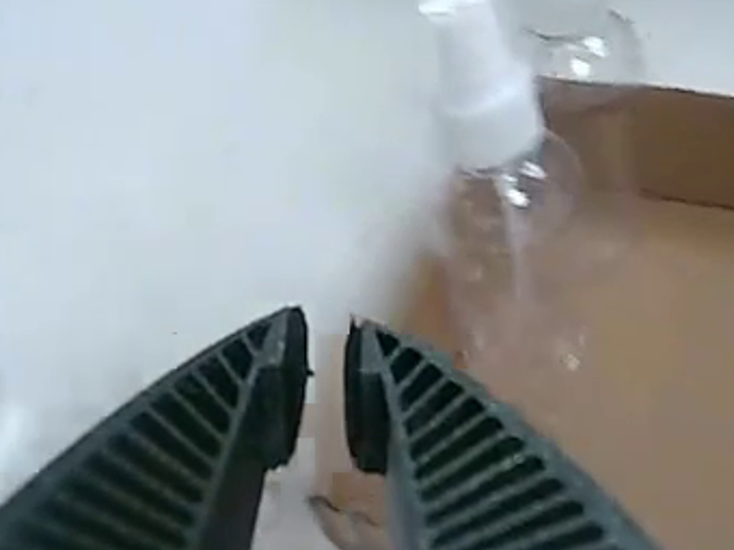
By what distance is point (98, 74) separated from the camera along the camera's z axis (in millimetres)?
469

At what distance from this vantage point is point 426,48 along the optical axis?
42.6 centimetres

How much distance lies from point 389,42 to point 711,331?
200 mm

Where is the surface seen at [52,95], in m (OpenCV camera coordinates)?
(-0.152, -0.087, 0.467)

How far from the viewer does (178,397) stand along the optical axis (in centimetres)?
11.2

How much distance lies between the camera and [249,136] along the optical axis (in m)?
0.417

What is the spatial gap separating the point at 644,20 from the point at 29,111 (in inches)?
11.32

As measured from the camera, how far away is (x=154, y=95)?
0.448 metres

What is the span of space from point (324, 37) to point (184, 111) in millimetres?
73

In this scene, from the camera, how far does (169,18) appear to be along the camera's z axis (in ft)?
1.586

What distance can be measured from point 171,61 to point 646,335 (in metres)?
0.265

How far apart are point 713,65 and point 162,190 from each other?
23.0 cm

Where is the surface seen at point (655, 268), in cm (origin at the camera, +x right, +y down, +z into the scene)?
(9.7, -0.2, 32.7)

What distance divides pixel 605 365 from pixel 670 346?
0.069 ft

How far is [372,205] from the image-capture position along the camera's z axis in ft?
1.232

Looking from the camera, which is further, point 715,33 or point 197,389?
point 715,33

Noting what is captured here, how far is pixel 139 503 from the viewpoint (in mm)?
97

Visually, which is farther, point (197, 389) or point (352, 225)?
point (352, 225)

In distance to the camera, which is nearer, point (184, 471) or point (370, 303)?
point (184, 471)

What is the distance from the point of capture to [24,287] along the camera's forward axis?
39.6 cm

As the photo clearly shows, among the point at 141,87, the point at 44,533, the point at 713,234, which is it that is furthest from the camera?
the point at 141,87

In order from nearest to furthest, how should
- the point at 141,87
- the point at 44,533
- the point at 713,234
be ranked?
the point at 44,533, the point at 713,234, the point at 141,87

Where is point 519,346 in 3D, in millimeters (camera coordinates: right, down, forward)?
(50, 23, 324)
